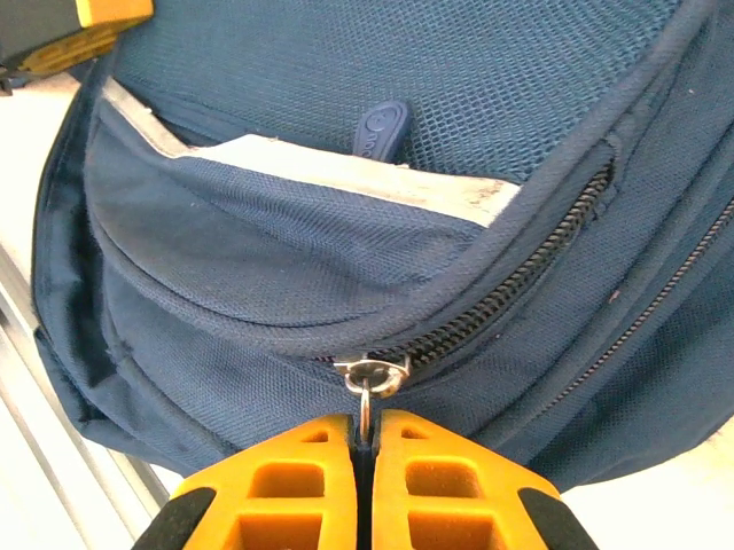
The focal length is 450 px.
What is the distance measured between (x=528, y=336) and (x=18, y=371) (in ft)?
1.128

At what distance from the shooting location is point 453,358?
0.308ft

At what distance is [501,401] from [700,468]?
129 millimetres

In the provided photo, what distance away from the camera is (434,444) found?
0.250ft

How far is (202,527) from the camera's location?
0.179 feet

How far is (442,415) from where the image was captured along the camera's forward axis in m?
0.102

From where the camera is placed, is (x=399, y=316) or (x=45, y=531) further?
(x=45, y=531)

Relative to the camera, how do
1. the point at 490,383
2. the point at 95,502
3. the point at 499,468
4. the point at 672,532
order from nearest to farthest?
1. the point at 499,468
2. the point at 490,383
3. the point at 672,532
4. the point at 95,502

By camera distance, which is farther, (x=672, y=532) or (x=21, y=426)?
(x=21, y=426)

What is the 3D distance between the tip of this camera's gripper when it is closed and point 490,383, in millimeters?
30

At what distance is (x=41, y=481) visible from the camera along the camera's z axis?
0.924 feet

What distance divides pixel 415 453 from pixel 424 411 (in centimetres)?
2.9

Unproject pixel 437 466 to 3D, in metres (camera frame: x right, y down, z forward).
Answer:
(0.011, 0.031, 0.072)

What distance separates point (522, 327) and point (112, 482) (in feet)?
0.893

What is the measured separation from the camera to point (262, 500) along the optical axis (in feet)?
0.198

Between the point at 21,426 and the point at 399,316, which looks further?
the point at 21,426

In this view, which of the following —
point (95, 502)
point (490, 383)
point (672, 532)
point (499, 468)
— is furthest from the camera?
point (95, 502)

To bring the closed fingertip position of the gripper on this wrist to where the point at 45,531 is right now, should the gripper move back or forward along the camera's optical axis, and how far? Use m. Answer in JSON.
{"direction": "forward", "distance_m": 0.180}

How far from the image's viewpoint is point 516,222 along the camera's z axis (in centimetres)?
8.1

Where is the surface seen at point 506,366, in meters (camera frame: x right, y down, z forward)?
(0.031, 0.021, 0.101)

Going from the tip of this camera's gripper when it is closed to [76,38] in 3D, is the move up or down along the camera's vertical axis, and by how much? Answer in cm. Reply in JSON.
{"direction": "up", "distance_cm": 13.3}

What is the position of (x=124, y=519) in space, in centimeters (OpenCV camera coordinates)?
(-14.2, 14.3, 25.7)

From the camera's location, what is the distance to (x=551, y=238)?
86 millimetres

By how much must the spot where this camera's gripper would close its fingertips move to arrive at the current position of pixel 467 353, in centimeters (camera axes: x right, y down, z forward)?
(2.0, -1.9, 0.1)

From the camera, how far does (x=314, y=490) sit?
0.072 meters

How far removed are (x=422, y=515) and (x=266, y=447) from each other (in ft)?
0.096
